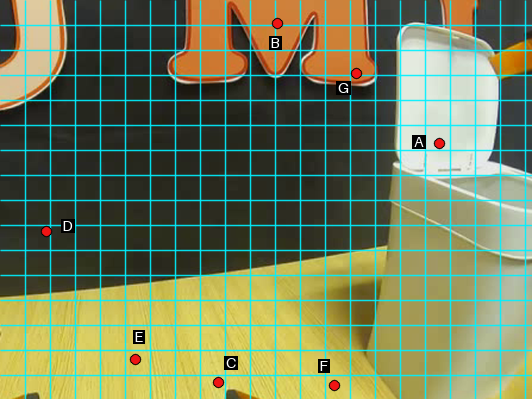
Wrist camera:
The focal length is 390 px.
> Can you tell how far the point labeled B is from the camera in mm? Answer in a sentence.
The depth is 532 millimetres.
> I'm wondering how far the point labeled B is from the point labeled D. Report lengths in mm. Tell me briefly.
About 510 millimetres.
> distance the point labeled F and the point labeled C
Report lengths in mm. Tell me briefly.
Straight line: 157 millimetres.
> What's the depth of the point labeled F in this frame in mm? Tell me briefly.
447 millimetres, roughly.
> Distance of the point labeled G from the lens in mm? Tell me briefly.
Estimated at 624 millimetres.
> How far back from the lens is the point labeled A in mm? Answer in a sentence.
That's 462 millimetres.
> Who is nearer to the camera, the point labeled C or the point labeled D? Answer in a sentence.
The point labeled C is nearer.
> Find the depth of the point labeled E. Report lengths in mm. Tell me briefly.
Estimated at 458 millimetres.
